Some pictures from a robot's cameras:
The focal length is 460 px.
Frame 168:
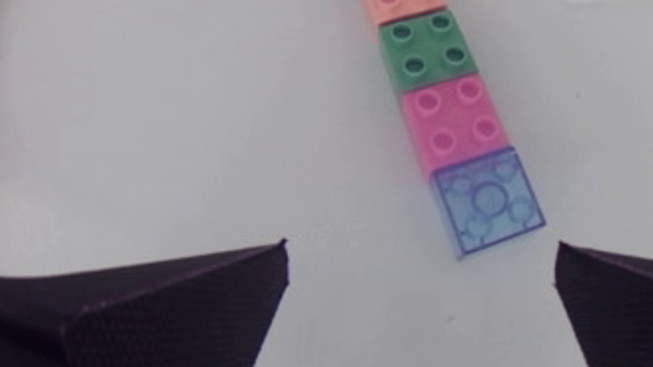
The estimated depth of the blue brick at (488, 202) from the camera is 0.147 m.
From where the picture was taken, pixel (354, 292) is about 0.166 m away.
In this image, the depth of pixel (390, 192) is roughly 0.174 m.
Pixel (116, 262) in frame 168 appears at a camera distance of 0.187 m.
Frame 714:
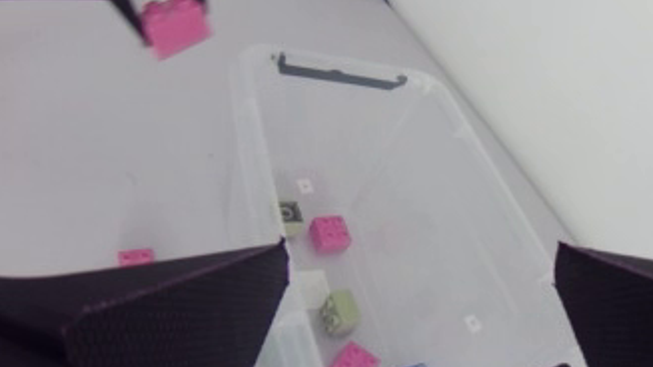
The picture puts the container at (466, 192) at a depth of 0.354 m.
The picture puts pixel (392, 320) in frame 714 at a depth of 0.420 m.
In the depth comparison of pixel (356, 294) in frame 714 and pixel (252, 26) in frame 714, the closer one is pixel (356, 294) in frame 714.
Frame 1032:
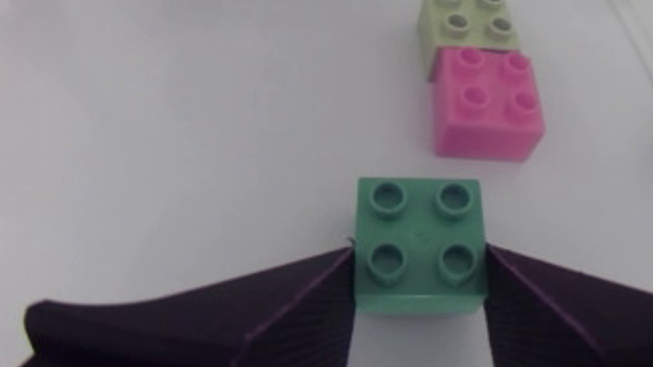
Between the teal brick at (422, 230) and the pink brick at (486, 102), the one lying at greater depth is the pink brick.
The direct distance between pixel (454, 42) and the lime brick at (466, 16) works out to 0.012 m.
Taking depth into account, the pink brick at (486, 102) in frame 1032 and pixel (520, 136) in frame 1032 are 0.015 m apart.
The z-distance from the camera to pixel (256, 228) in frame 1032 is 0.134 m.
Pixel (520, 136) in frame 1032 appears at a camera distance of 0.128 m.
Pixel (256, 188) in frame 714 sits 0.250 m from the camera.
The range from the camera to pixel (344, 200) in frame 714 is 0.497 m.
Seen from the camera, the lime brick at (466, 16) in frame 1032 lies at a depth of 0.144 m.
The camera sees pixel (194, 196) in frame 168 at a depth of 0.188 m.
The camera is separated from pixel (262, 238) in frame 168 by 0.178 m.
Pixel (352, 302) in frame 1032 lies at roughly 0.104 m from the camera.
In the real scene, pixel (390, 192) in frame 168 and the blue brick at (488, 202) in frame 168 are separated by 0.040 m, point to point.
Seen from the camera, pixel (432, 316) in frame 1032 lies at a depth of 0.120 m.
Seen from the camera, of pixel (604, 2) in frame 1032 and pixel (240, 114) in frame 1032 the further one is pixel (604, 2) in frame 1032.
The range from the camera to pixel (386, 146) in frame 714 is 0.439 m.
